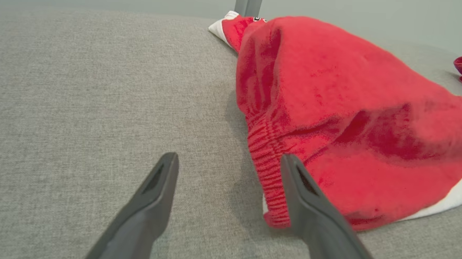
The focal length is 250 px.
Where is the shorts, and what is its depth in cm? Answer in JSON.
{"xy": [354, 120], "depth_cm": 14.8}
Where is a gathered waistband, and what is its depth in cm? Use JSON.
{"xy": [269, 176], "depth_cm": 13.5}
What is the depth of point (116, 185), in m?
0.149
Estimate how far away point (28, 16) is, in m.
0.281
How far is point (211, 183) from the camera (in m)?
0.161
